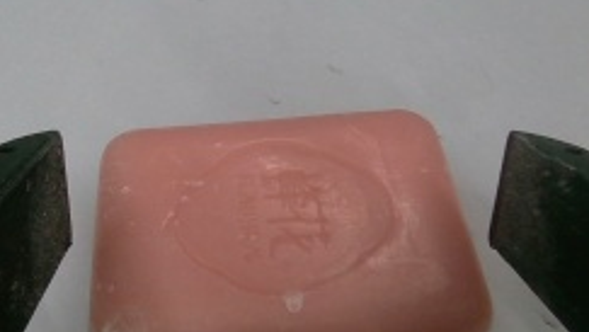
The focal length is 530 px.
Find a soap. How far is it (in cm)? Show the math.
Location: (284, 255)
Opposite edges: (94, 261), (466, 231)
Size in pixels = sqrt((466 - 94)^2 + (261 - 231)^2) = 373 px
True size ≈ 7.5 cm
Distance = focal length * true size / size in pixels = 530 * 7.5 / 373 = 10.7 cm
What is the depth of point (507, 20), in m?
0.172
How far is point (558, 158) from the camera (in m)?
0.080
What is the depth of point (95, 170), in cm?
14.6
